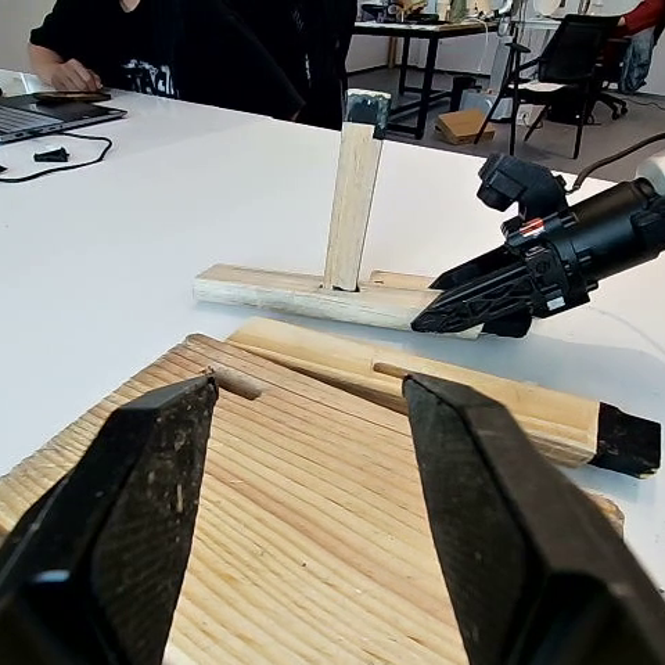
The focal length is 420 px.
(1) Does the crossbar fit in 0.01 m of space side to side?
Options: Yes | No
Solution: No
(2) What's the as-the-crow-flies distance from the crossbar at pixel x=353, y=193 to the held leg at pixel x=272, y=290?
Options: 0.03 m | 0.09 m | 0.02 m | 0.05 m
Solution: 0.09 m
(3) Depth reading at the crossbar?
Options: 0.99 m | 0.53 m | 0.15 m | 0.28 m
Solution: 0.28 m
